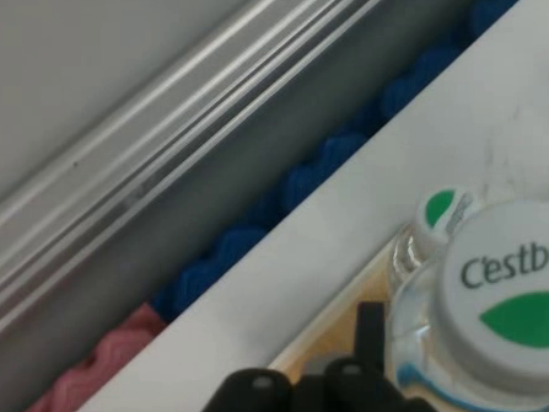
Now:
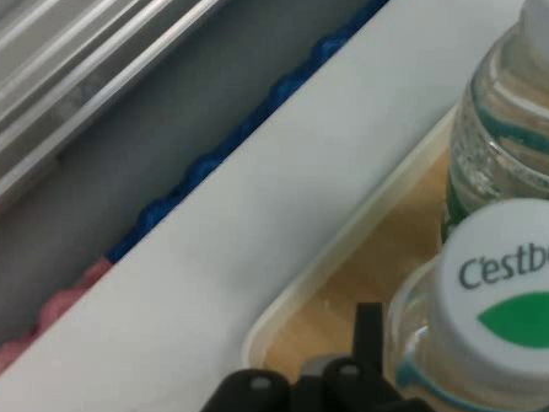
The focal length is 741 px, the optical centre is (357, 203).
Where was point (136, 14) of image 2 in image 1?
[186, 131]
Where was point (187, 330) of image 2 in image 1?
[217, 372]
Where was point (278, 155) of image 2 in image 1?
[285, 250]
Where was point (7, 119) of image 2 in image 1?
[90, 208]
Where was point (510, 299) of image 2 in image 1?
moved
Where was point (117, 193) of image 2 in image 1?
[160, 254]
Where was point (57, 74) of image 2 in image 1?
[127, 175]
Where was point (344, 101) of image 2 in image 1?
[333, 212]
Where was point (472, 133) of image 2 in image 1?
[394, 270]
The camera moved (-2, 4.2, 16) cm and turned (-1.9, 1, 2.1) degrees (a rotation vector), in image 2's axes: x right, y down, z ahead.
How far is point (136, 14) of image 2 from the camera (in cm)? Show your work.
In image 1: (186, 131)
Lens distortion: small
With the camera's turn undone = (186, 131) rotated by (1.9, -1, -2.1) degrees = (169, 112)
Parallax in y = 112 - 14 = 98 px
Pixels from centre = 112 - 203 = -91 px
Depth = (focal length * move down - pixels from centre * move ahead) / parallax = (741 * 4.2 - (-91) * 16) / 98 = (3112.2 - (-1456)) / 98 = 4568.2 / 98 = 46.6 cm
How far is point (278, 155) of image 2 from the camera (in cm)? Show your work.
In image 1: (285, 250)
Lens distortion: small
With the camera's turn undone = (285, 250) rotated by (1.9, -1, -2.1) degrees = (273, 228)
Parallax in y = 228 - 155 = 73 px
Pixels from centre = 228 - 203 = 25 px
Depth = (focal length * move down - pixels from centre * move ahead) / parallax = (741 * 4.2 - 25 * 16) / 73 = (3112.2 - 400) / 73 = 2712.2 / 73 = 37.2 cm
